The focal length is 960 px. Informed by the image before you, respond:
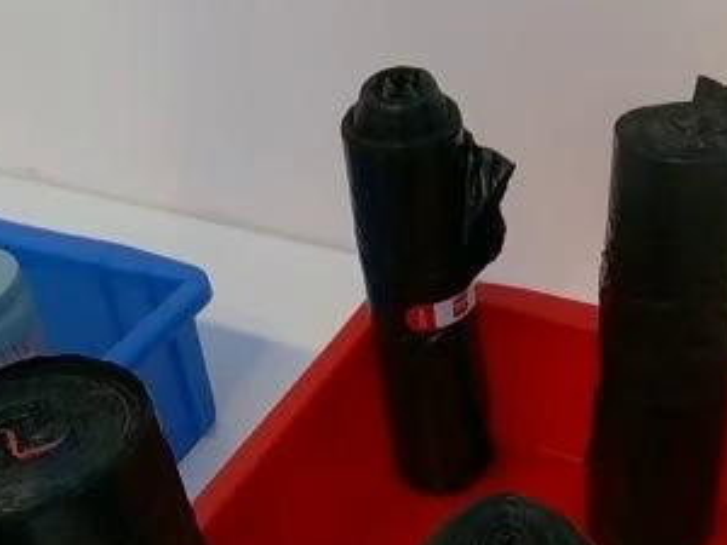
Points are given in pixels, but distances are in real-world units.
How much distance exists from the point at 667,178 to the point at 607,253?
1.58 inches

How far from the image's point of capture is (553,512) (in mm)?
144

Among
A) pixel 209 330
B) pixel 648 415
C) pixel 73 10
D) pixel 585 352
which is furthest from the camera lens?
pixel 73 10

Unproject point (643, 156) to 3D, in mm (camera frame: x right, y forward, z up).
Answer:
(74, 249, 31)

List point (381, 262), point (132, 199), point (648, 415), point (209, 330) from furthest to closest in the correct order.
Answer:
1. point (132, 199)
2. point (209, 330)
3. point (381, 262)
4. point (648, 415)

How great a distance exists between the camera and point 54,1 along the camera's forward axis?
52.5cm

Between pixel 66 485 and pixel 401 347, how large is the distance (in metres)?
0.173

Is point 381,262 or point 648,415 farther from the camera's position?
point 381,262

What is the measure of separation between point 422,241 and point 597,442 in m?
0.092

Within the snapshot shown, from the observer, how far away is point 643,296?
269 millimetres

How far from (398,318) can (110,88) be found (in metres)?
0.287

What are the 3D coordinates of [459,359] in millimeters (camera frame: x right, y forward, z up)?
(34, 331, -31)

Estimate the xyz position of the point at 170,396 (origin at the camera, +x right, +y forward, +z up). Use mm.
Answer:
(-76, 390, -50)

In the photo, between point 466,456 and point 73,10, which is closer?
point 466,456

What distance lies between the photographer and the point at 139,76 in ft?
1.726

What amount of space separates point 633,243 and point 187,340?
19.7 cm

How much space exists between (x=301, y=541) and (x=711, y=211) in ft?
0.584

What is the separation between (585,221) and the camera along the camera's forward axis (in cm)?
43.6

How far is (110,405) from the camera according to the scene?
184 mm

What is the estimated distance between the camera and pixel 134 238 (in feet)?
1.834

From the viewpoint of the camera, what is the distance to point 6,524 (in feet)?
0.540

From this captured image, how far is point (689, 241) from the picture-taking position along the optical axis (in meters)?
0.252

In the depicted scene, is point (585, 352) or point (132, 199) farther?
point (132, 199)
